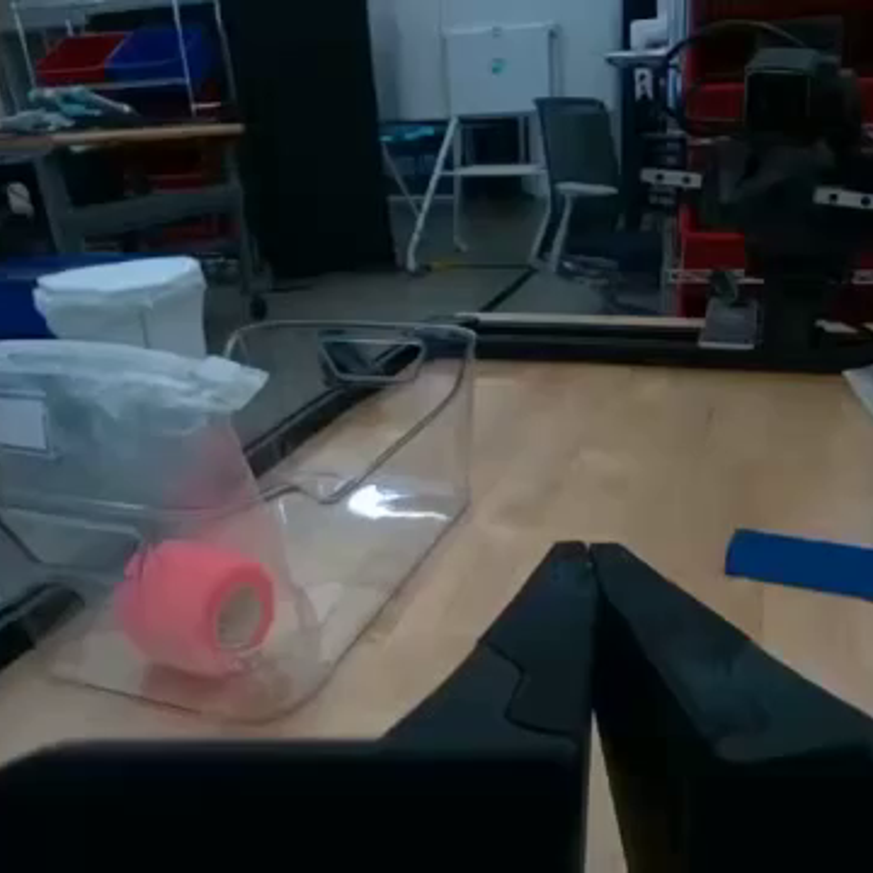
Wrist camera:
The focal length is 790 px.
What distance along the pointing axis separates the jaws from the roll, in millimetres?
196 millimeters
Lateral offset, tool tip to the roll, in millimetres?
left by 148 millimeters
To point my fingers straight at the roll, up or down in my image?
down
